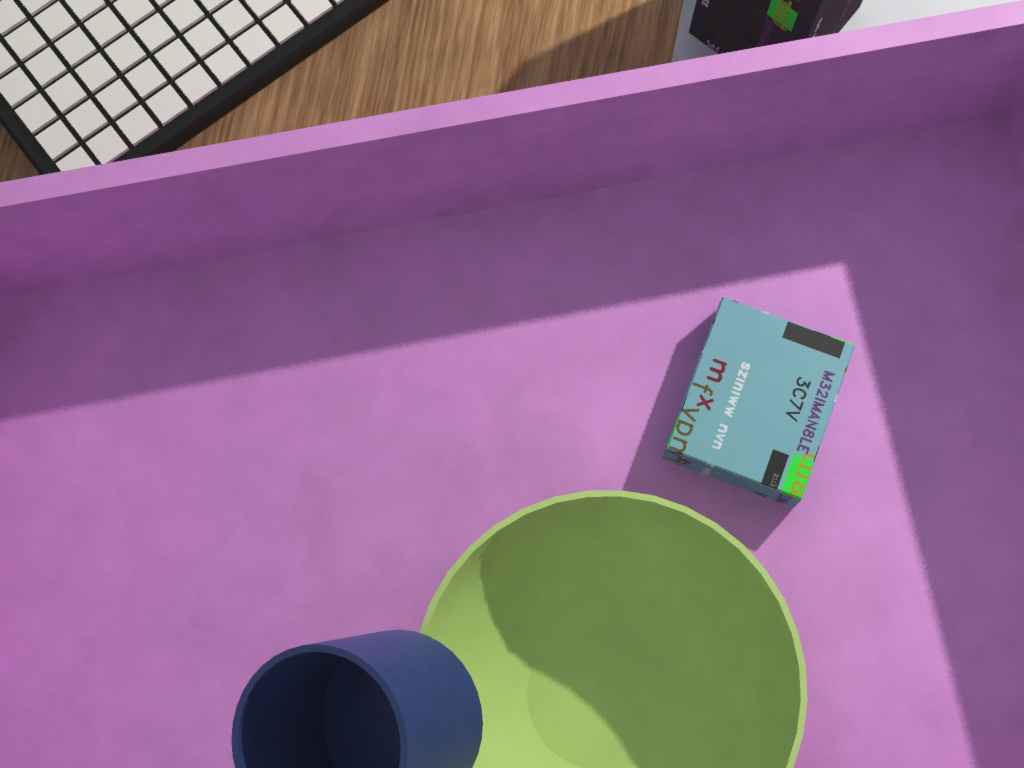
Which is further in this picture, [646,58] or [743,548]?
[646,58]

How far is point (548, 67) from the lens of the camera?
3.023 ft

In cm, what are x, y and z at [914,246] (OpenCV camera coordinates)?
(21.2, -7.2, 89.4)

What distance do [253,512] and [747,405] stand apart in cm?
25.3

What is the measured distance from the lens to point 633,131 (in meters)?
0.832

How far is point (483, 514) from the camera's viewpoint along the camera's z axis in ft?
2.804

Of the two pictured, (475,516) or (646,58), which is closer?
(475,516)

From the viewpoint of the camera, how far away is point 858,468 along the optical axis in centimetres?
86.3

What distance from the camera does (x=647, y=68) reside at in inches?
31.12

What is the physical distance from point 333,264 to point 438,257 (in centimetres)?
5.5

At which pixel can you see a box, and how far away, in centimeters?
(759, 402), 84.6 centimeters

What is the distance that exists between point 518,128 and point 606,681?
0.271 metres

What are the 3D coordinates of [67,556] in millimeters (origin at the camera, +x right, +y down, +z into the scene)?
(-222, 86, 847)

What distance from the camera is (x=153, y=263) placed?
0.876 meters

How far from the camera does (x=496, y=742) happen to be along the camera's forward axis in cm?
81.4

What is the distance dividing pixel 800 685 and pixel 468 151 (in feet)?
0.965

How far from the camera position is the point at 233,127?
35.84 inches

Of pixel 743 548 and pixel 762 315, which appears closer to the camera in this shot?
pixel 743 548
